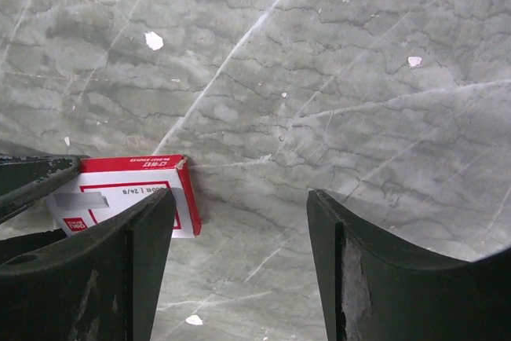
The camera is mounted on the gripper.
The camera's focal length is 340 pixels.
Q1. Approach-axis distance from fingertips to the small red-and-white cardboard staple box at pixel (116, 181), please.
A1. About 0.006 m.

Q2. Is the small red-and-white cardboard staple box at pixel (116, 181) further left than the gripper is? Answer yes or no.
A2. yes

